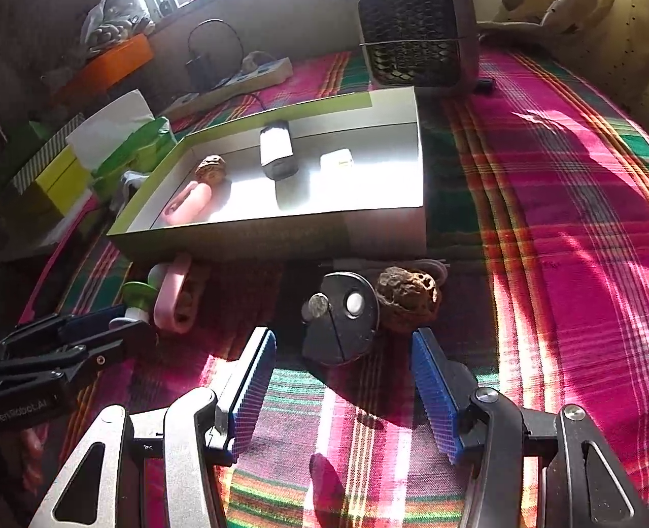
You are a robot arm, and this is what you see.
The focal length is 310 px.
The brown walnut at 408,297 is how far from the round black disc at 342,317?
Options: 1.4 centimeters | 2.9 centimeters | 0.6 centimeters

2.9 centimeters

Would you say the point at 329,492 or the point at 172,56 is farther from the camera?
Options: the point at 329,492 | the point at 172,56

the point at 172,56

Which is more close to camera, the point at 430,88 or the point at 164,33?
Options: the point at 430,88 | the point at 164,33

the point at 430,88

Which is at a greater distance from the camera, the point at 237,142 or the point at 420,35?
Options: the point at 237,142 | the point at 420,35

the point at 237,142

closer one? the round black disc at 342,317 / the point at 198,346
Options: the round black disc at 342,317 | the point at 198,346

the round black disc at 342,317

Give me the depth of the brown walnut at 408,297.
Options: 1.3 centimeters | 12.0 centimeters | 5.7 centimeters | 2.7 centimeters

12.0 centimeters

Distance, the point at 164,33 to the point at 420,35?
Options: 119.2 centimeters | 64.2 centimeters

64.2 centimeters

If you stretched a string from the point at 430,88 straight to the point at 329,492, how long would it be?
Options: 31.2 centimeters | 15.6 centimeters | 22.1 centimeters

31.2 centimeters

